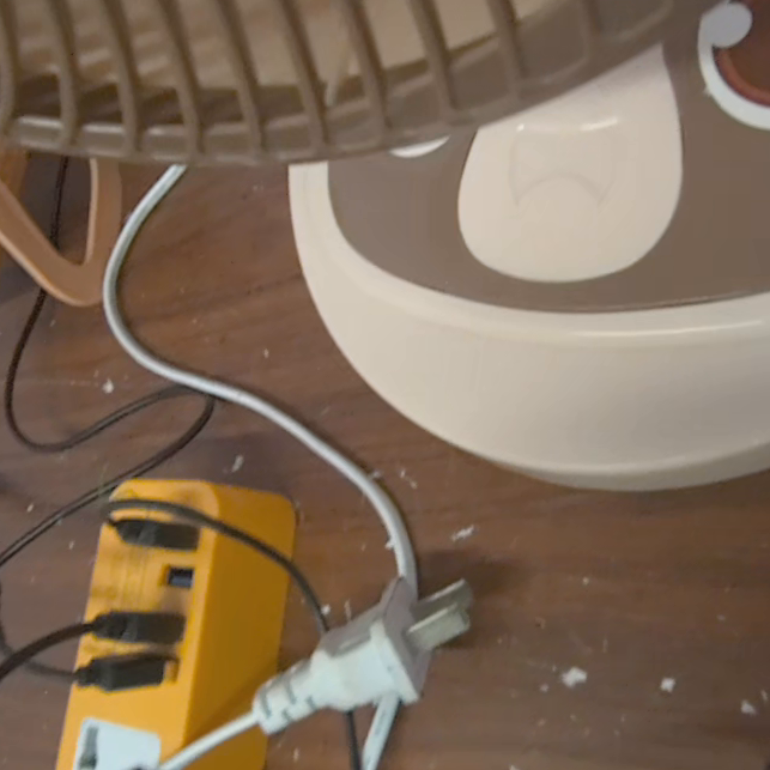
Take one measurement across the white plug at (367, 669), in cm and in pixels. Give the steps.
Real size ≈ 5.2 cm
Endpoints: (299, 720), (470, 593)
Size in pixels = sqrt((470 - 299)^2 + (720 - 593)^2) = 213 px
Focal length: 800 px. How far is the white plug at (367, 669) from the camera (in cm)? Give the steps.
Distance from the camera = focal length * real size / size in pixels = 800 * 5.2 / 213 = 19.5 cm
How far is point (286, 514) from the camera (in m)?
0.235
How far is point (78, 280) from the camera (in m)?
0.312
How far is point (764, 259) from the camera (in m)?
0.156
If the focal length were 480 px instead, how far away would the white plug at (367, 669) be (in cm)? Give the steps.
Distance from the camera = focal length * real size / size in pixels = 480 * 5.2 / 213 = 11.7 cm
